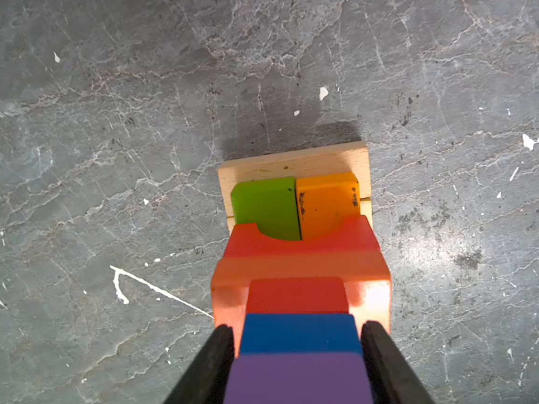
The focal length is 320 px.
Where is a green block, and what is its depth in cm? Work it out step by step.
Location: (265, 205)
Opposite edges: (234, 214), (297, 208)
Apparent span = √((297 - 234)² + (214 - 208)²) = 63 px
Physical span ≈ 2.9 cm
Distance = focal length · physical span / apparent span = 320 · 2.9 / 63 = 14.7 cm
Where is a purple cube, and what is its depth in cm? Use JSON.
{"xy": [299, 401], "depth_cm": 6.3}
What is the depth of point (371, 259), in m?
0.11
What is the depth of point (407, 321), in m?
0.20
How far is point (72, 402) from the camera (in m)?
0.21
